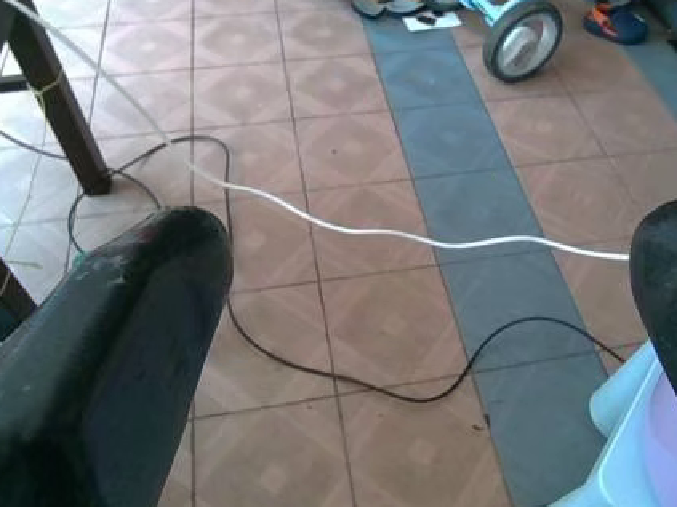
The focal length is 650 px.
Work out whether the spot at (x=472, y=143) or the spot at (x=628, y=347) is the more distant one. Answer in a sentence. As for the spot at (x=472, y=143) and the spot at (x=628, y=347), the farther away is the spot at (x=472, y=143).
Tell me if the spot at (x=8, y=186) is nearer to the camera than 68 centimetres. Nope
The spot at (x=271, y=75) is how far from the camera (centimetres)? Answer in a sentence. From where the picture was taken, the spot at (x=271, y=75) is about 132.4 centimetres away.
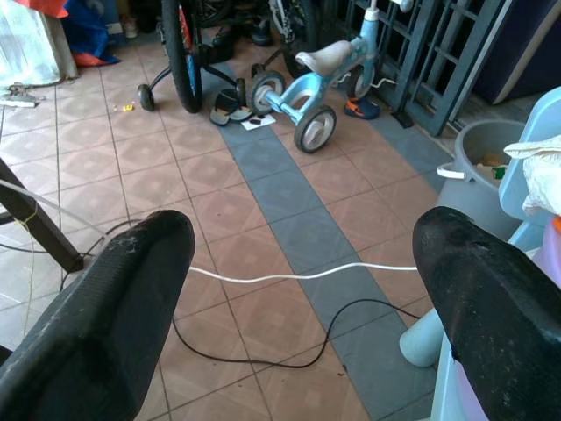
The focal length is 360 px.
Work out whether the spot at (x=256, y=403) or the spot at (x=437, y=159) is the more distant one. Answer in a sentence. As for the spot at (x=256, y=403) and the spot at (x=437, y=159), the farther away is the spot at (x=437, y=159).
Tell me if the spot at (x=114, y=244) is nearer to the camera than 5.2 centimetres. Nope
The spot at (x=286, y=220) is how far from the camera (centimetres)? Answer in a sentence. From where the picture was taken, the spot at (x=286, y=220) is about 108.3 centimetres away.
